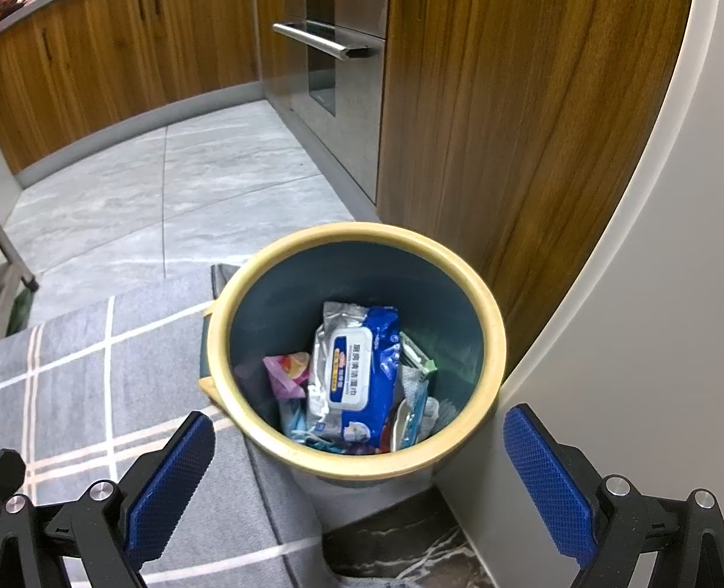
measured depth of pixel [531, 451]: 9 cm
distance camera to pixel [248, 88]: 131 cm
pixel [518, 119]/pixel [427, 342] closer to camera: pixel [518, 119]
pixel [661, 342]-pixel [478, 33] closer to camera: pixel [661, 342]
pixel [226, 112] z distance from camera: 130 cm
